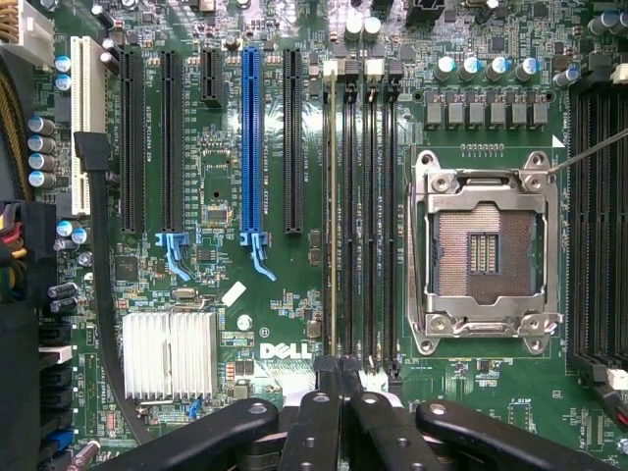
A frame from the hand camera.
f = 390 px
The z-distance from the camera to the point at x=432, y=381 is twenty centimetres.
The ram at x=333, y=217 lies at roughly nineteen centimetres from the camera.
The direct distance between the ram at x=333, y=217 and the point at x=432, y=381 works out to ten centimetres.
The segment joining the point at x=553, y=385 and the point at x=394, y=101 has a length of seventeen centimetres.
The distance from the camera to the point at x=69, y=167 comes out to twenty centimetres.
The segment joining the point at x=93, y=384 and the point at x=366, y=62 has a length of twenty-one centimetres.
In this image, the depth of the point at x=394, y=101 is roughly nineteen centimetres.
